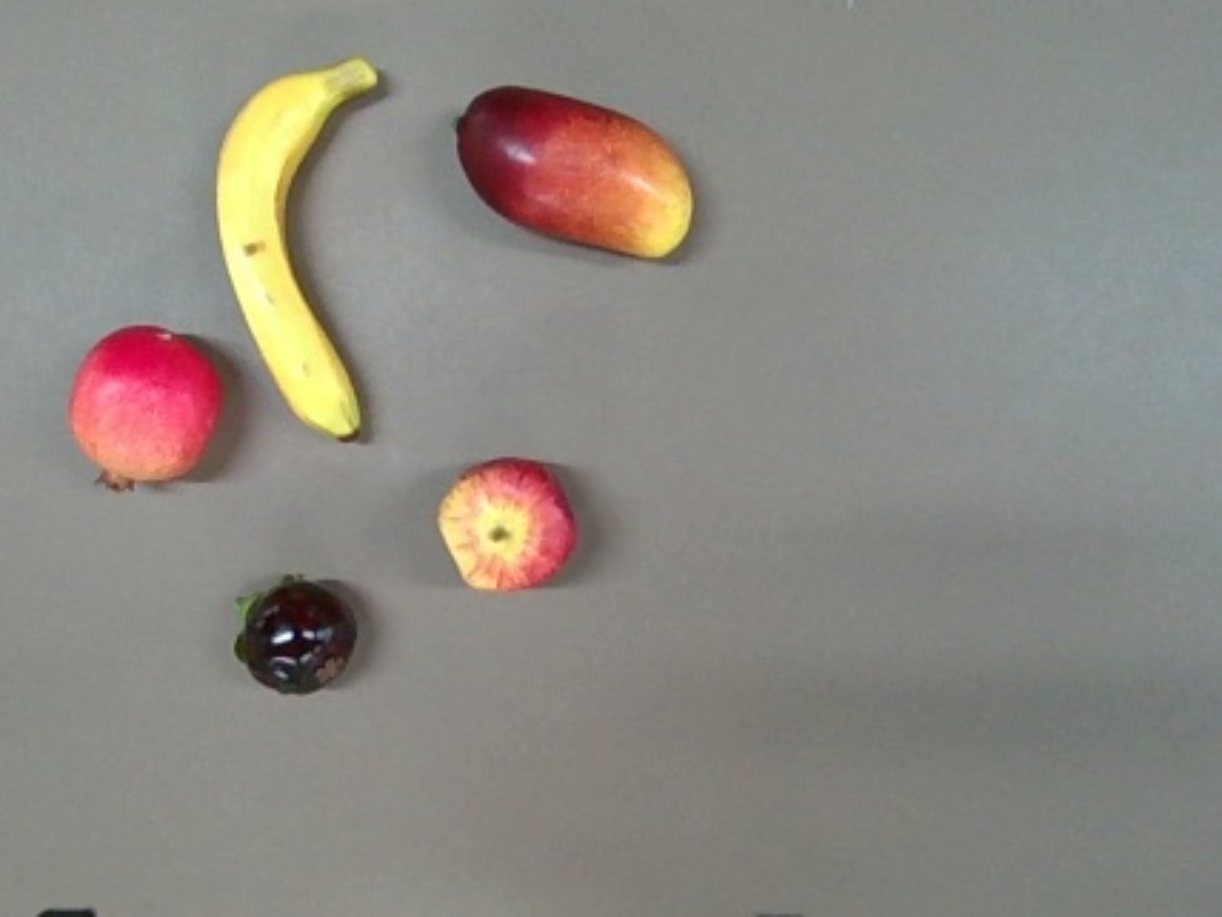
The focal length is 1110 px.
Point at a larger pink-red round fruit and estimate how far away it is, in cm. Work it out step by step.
Pixel: (144, 404)
Endpoints: (108, 479), (180, 335)
Size in pixels = √((180 − 108)² + (479 − 335)²) = 161 px
True size ≈ 8.1 cm
Distance from the camera = focal length × true size ÷ size in pixels = 1110 × 8.1 ÷ 161 = 55.8 cm
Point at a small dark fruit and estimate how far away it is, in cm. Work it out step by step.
Pixel: (301, 632)
Endpoints: (241, 627), (356, 647)
Size in pixels = √((356 − 241)² + (647 − 627)²) = 117 px
True size ≈ 6.1 cm
Distance from the camera = focal length × true size ÷ size in pixels = 1110 × 6.1 ÷ 117 = 57.9 cm
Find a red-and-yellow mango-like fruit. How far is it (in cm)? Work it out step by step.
Pixel: (575, 172)
Endpoints: (459, 142), (694, 201)
Size in pixels = √((694 − 459)² + (201 − 142)²) = 242 px
True size ≈ 11.7 cm
Distance from the camera = focal length × true size ÷ size in pixels = 1110 × 11.7 ÷ 242 = 53.7 cm
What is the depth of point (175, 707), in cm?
63.5
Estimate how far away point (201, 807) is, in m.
0.643
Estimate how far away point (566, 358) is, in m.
0.587
